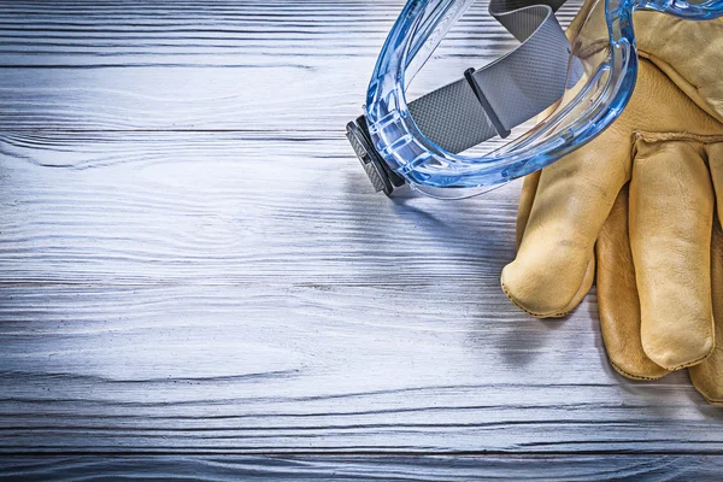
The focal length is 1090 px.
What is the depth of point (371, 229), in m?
0.412
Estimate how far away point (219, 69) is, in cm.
43.0
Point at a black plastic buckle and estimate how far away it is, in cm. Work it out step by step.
Location: (371, 158)
Edge pixels: (351, 122), (391, 194)
Span in pixels = √((391 − 351)² + (194 − 122)²) = 82 px
Actual span ≈ 3.0 cm
Distance from the camera = focal length × actual span ÷ span in pixels = 1090 × 3.0 ÷ 82 = 39.9 cm
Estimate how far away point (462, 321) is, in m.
0.403
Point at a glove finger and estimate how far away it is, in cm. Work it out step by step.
Location: (672, 251)
Edge pixels: (668, 142), (677, 366)
Span in pixels = √((677 − 668)² + (366 − 142)²) = 224 px
Actual span ≈ 7.9 cm
Distance from the camera = focal length × actual span ÷ span in pixels = 1090 × 7.9 ÷ 224 = 38.4 cm
